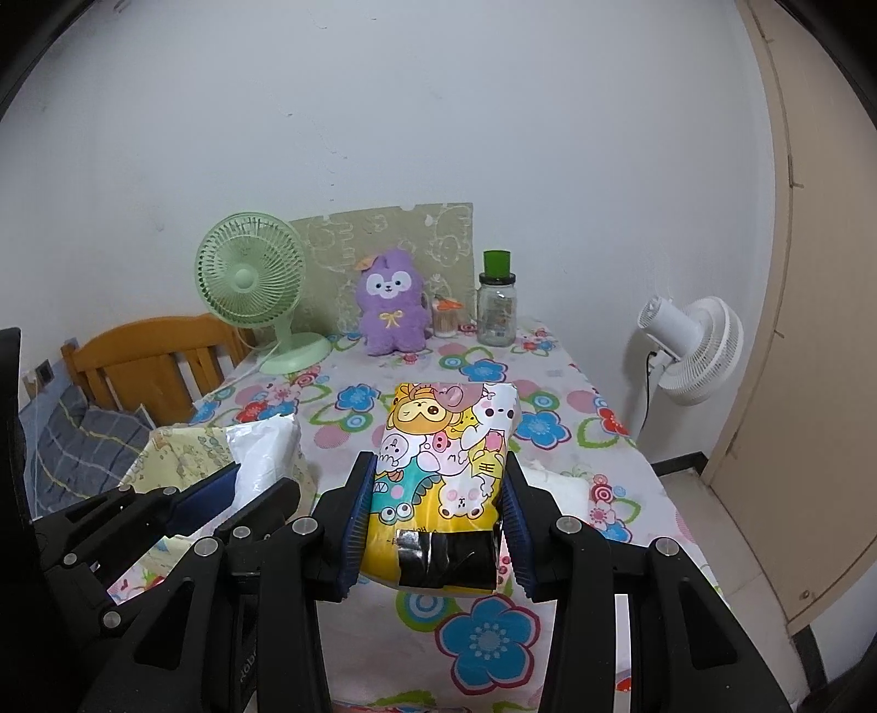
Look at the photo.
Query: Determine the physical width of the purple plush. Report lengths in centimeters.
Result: Roughly 12.6 cm
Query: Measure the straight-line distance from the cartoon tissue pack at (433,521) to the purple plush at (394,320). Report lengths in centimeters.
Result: Roughly 57.1 cm
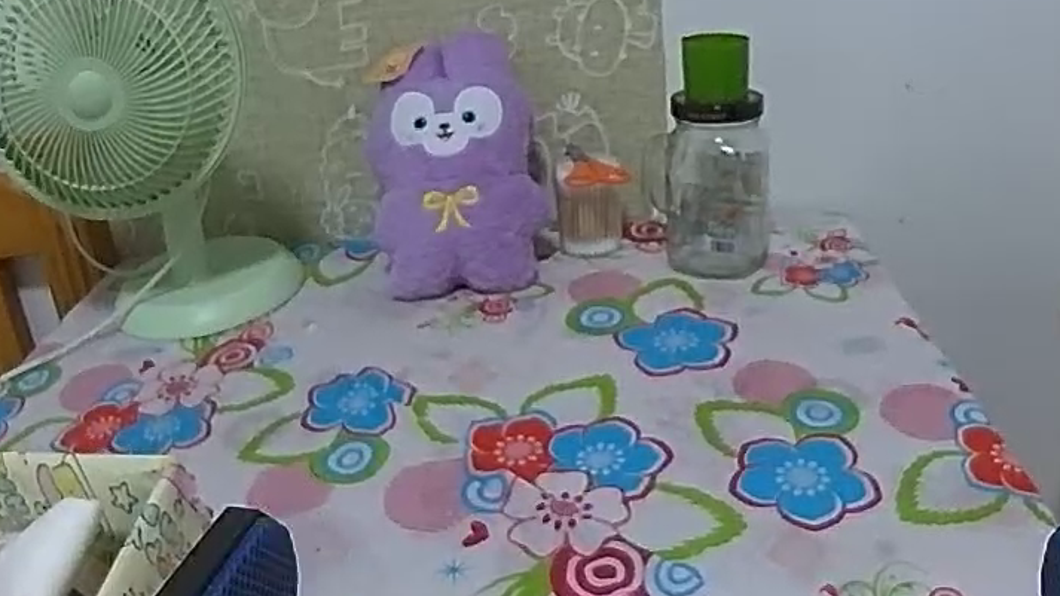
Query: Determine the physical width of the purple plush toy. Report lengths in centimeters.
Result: Roughly 12.7 cm
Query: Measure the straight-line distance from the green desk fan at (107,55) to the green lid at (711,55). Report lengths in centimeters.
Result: Roughly 43.4 cm
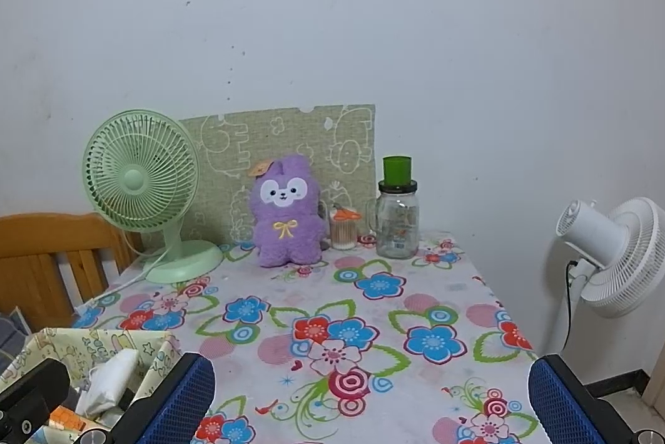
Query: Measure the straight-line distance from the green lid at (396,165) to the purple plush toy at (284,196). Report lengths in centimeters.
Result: Roughly 21.4 cm
